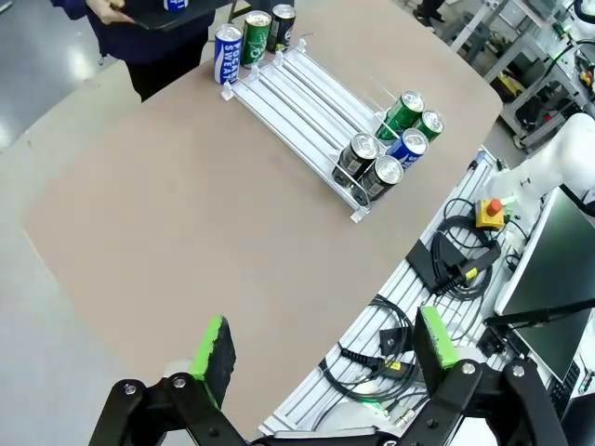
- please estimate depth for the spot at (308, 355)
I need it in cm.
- About 54.6 cm
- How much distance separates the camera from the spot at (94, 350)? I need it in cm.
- About 119.1 cm
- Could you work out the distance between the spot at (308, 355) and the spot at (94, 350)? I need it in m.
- About 1.137 m
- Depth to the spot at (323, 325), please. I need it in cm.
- About 56.6 cm
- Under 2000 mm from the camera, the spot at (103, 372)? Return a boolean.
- True
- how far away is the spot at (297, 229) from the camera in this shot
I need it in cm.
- About 60.5 cm
